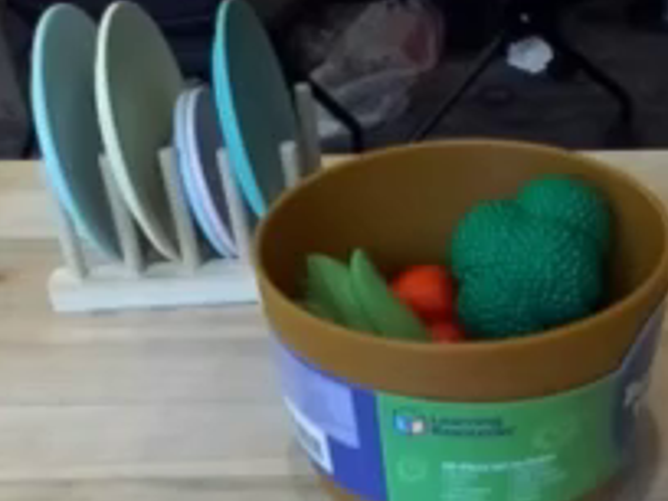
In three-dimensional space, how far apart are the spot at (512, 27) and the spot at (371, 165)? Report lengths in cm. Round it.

258 cm

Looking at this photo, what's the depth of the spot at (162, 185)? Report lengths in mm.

551 mm

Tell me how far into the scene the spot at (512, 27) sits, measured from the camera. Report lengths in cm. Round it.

295 cm

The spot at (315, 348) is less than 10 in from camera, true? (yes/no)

no

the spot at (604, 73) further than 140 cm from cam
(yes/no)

yes

